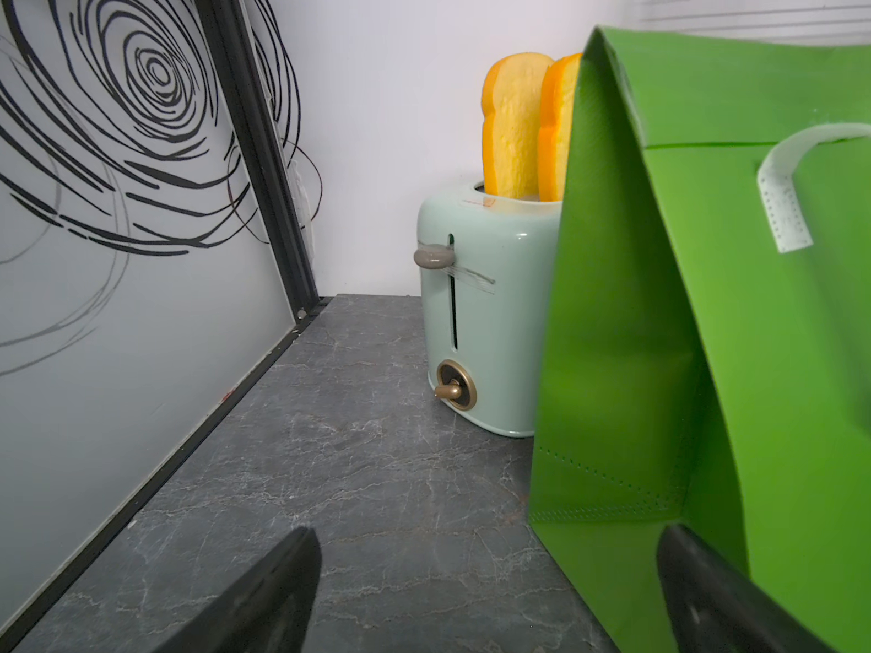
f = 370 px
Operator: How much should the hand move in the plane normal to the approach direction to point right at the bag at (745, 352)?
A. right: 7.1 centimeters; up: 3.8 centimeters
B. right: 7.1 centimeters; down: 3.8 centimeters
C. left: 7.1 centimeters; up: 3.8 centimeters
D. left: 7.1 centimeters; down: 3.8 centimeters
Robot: A.
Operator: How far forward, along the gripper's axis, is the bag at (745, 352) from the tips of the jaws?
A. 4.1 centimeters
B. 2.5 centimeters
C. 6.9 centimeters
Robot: B.
